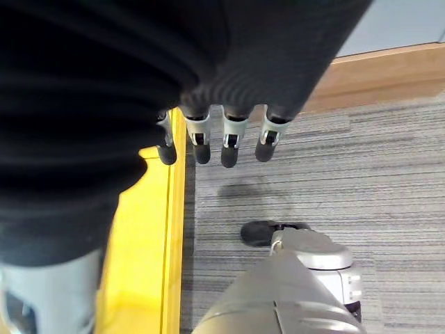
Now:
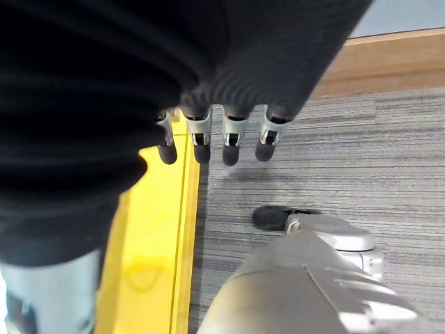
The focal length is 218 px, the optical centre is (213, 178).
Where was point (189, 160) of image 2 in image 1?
[173, 183]
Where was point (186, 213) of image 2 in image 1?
[173, 237]
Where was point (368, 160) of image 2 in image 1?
[347, 171]
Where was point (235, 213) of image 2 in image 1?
[224, 231]
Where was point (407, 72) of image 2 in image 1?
[376, 88]
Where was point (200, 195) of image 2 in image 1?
[188, 215]
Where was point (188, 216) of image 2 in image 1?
[175, 239]
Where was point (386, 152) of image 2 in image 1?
[363, 163]
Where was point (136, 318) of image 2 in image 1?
out of view
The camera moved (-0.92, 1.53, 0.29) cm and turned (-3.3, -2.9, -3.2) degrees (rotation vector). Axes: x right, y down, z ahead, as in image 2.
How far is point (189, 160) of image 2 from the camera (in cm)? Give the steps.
Same point in image 1: (173, 183)
Lens distortion: small
Corrected for the turn = (173, 183) rotated by (3.3, 2.9, 3.2) degrees = (184, 169)
Disparity in y = 169 - 160 = 9 px, too small to triangulate
Depth ~ 42.2 cm
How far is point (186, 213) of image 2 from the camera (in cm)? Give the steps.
Same point in image 1: (173, 237)
Lens distortion: small
Corrected for the turn = (173, 237) rotated by (3.3, 2.9, 3.2) degrees = (182, 221)
Disparity in y = 221 - 213 = 8 px, too small to triangulate
Depth ~ 41.4 cm
